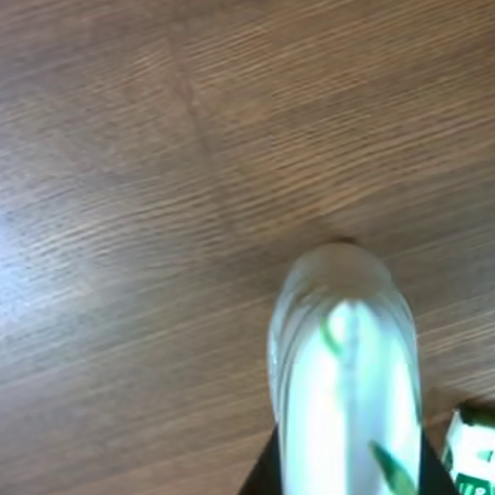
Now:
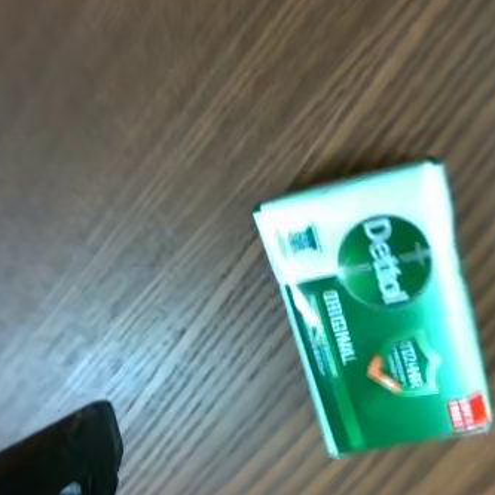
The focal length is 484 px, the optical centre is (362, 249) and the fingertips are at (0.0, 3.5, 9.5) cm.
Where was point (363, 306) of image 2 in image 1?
out of view
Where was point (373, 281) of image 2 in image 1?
out of view
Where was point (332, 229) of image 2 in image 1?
out of view
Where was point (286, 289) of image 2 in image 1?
[457, 474]
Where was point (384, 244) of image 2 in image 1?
out of view
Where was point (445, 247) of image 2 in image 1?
out of view
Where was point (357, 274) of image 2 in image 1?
out of view
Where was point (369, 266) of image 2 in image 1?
out of view
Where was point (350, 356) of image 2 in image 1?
out of view
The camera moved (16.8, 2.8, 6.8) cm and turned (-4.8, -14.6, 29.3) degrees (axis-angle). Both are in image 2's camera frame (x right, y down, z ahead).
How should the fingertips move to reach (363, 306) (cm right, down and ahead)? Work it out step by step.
Match in image 1: out of view, so can't triangulate
Estimated depth ≈ 14.5 cm
Right of the camera = (x - centre x) * depth / focal length = (363 - 362) * 14.5 / 484 = 0.0 cm
Down from the camera = (y - centre y) * depth / focal length = (306 - 249) * 14.5 / 484 = 1.7 cm
Offset = (right, down, depth) - fingertips = (0.0, 1.7, 14.5) - (0.0, 3.5, 9.5) = (0.0, -1.8, 5.0) cm
Would the fingertips close on that exact spot? no
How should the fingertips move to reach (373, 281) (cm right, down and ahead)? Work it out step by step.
Match in image 1: out of view, so can't triangulate
Estimated depth ≈ 14.3 cm
Right of the camera = (x - centre x) * depth / focal length = (373 - 362) * 14.3 / 484 = 0.3 cm
Down from the camera = (y - centre y) * depth / focal length = (281 - 249) * 14.3 / 484 = 0.9 cm
Offset = (right, down, depth) - fingertips = (0.3, 0.9, 14.3) - (0.0, 3.5, 9.5) = (0.3, -2.6, 4.8) cm
Would the fingertips close on that exact spot? no
